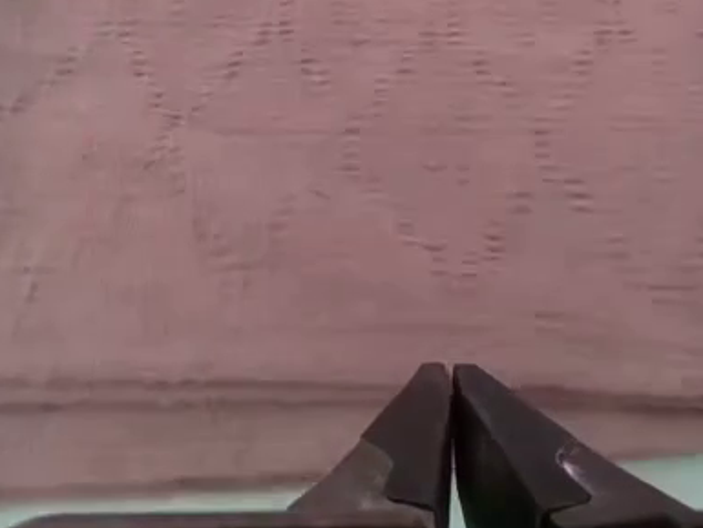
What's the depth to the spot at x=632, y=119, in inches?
9.1in
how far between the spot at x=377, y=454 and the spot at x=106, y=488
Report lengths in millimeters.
140mm
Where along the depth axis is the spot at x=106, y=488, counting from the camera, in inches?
7.0in
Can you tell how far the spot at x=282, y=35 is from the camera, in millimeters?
277mm
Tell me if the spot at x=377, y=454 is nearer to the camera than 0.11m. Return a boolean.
true
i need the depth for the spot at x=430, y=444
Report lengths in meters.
0.072m
